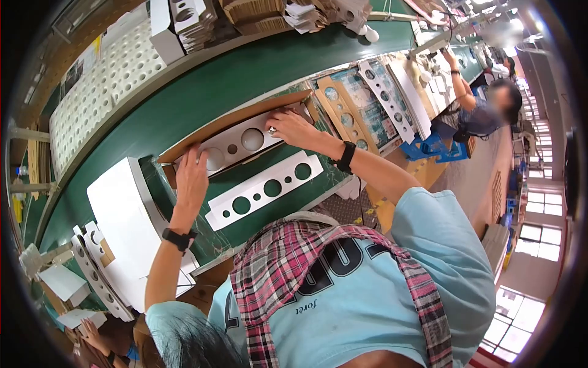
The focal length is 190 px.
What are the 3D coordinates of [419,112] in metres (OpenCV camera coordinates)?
(0.635, -0.315, 0.736)

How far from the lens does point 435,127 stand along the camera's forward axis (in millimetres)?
1048

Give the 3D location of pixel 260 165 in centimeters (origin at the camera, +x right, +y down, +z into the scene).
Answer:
(-9.7, -3.5, 58.7)

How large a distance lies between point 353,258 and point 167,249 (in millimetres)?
312

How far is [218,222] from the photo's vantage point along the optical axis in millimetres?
559

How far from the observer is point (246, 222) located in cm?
59.2

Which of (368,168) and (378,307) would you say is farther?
(368,168)

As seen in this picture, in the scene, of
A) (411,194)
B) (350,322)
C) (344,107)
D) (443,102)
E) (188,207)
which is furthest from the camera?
(443,102)

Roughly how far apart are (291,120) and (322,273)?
0.316 metres

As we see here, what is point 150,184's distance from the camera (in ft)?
1.630

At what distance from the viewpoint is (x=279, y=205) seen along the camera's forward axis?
0.607 metres

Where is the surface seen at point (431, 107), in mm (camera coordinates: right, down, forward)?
(790, -385, 792)

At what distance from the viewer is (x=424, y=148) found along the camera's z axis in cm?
147.3

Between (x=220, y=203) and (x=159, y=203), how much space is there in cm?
21.2

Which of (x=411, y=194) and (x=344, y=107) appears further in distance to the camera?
(x=344, y=107)

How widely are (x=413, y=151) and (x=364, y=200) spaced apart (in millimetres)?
619

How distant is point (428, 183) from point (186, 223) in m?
2.274

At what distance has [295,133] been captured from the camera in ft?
1.335

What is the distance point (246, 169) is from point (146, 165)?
35.4 cm

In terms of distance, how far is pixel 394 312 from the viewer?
4.93 inches

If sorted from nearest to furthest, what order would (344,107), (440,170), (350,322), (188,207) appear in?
1. (350,322)
2. (188,207)
3. (344,107)
4. (440,170)

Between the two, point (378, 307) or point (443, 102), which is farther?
point (443, 102)

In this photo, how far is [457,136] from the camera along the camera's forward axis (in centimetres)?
129.8
